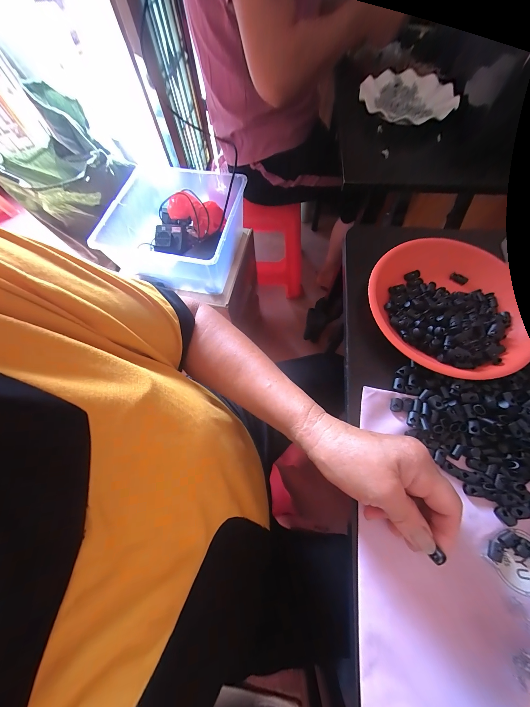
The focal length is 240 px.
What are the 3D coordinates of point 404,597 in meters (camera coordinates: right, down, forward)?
(0.120, 0.210, 0.201)

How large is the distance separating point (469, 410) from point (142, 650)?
320mm

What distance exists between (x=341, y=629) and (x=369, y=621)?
26.1 centimetres

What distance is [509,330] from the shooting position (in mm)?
282

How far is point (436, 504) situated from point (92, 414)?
0.805 ft

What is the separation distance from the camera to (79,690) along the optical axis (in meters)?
0.11

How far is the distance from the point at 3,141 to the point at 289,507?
2.36 meters

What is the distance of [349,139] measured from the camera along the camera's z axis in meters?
0.52

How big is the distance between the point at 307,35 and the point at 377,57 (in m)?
0.35

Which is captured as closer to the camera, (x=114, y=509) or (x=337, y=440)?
(x=114, y=509)

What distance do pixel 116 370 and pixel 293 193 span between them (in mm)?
772

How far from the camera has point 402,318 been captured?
286 millimetres

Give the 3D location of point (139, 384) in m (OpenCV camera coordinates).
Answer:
(-0.087, 0.022, 0.164)

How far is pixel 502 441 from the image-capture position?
0.767 ft

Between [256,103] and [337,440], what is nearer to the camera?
[337,440]

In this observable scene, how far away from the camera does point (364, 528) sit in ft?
0.72

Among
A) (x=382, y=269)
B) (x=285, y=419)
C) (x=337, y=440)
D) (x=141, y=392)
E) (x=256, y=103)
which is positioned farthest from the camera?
(x=256, y=103)

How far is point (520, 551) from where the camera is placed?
0.685 ft

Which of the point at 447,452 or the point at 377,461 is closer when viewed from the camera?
the point at 377,461

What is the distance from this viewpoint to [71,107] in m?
0.76

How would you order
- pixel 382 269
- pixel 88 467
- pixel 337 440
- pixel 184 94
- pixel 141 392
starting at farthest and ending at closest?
pixel 184 94
pixel 382 269
pixel 337 440
pixel 141 392
pixel 88 467

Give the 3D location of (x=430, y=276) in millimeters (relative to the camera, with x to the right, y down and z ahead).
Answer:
(231, -107, 327)

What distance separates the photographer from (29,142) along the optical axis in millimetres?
1347
